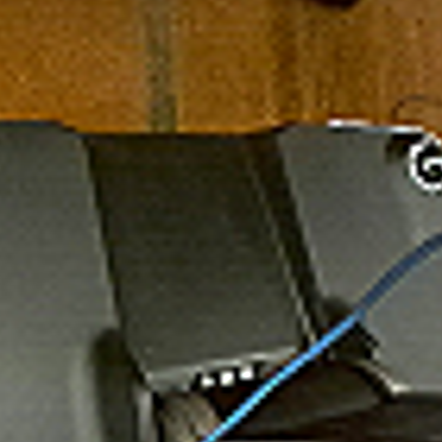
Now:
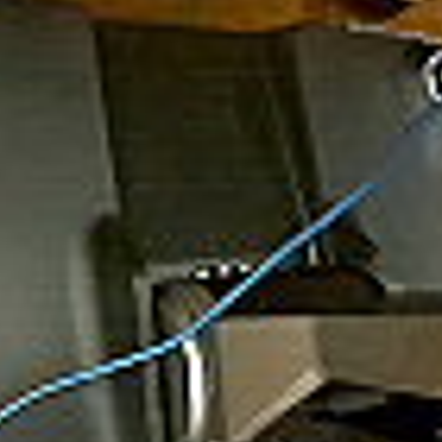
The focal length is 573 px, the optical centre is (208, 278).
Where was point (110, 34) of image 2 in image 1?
[103, 151]
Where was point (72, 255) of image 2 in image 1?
[74, 371]
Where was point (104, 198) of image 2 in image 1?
[103, 312]
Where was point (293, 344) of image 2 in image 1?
out of view
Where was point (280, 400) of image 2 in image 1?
out of view
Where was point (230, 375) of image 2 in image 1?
out of view
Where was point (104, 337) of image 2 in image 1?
out of view
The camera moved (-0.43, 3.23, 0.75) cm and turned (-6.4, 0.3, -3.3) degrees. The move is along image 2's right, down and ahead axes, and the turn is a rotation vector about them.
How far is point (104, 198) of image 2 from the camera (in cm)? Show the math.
Same point in image 1: (103, 312)
Lens distortion: small
Without the rotation = (103, 312) rotated by (6.4, -0.3, 3.3) degrees = (100, 242)
Shift in y = 242 − 198 = 44 px
Pixels from centre = 242 − 278 = -36 px
Depth = (focal length × move down − pixels from centre × move ahead) ÷ shift = (573 × 3.23 − (-36) × 0.75) ÷ 44 = (1850.79 − (-27)) ÷ 44 = 1877.79 ÷ 44 = 42.7 cm
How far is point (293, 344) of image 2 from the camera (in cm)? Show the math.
Same point in image 1: out of view, so can't triangulate
Depth ≈ 28.3 cm
